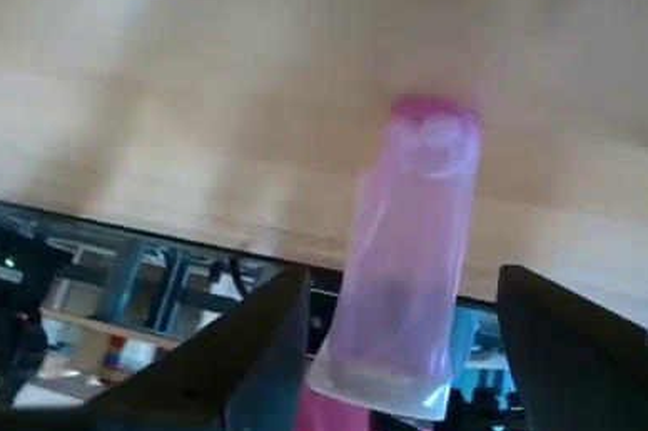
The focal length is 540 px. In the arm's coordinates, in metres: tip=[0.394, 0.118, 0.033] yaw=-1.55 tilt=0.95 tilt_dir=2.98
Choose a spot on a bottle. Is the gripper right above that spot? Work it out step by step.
Bottle: at (406, 251)
Spot straight below the gripper: (413, 281)
Offset right in the image ≈ -0.002 m
Offset up in the image ≈ -0.003 m
Image right, in the arm's axes = (cos(yaw), sin(yaw)) = (cos(-1.55), sin(-1.55)) = (0.021, -1.000)
Image up, in the arm's axes = (-sin(yaw), cos(yaw)) = (1.000, 0.021)
Move = offset right · image right + offset up · image up = -0.002 · (0.021, -1.000) + (-0.003) · (1.000, 0.021) = (-0.003, 0.002) m
New position = tip + move = (0.394, 0.118) + (-0.003, 0.002) = (0.391, 0.120) m
Length of the move = √((-0.003)² + 0.002²) = 0.004 m
Lined up (within 0.02 m)? 0.004 < 0.02, so yes
